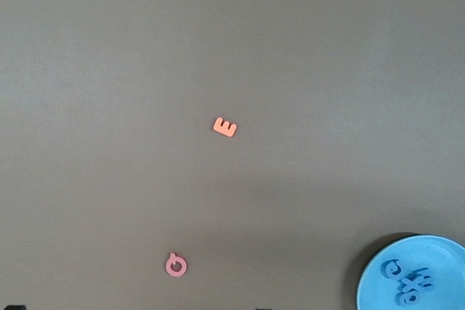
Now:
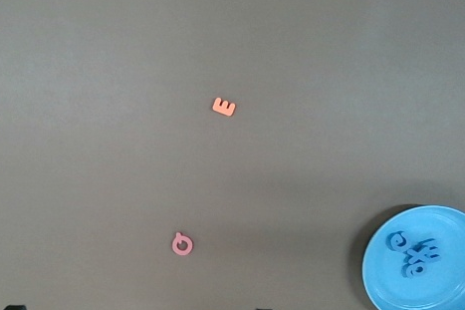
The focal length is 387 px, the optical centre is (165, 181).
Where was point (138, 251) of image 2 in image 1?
[131, 270]
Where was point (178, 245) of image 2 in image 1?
[172, 266]
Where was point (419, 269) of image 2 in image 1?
[412, 298]
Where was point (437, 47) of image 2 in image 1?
[438, 78]
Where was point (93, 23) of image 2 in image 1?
[94, 35]
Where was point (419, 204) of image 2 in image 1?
[415, 233]
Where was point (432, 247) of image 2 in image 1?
[426, 276]
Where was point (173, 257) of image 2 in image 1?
[167, 278]
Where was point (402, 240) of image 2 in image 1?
[397, 269]
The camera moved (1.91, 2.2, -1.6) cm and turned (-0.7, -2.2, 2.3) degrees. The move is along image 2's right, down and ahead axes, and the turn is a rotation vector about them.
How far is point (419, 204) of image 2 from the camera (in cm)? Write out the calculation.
In image 1: (415, 233)
Lens distortion: small
Without the rotation = (415, 233) rotated by (0.7, 2.2, -2.3) degrees = (438, 219)
Shift in x = 438 - 419 = 19 px
Pixels from centre = 438 - 165 = 273 px
Depth = (focal length * move right - pixels from centre * move ahead) / shift = (387 * 1.91 - 273 * (-1.6)) / 19 = (739.17 - (-436.8)) / 19 = 1175.97 / 19 = 61.9 cm
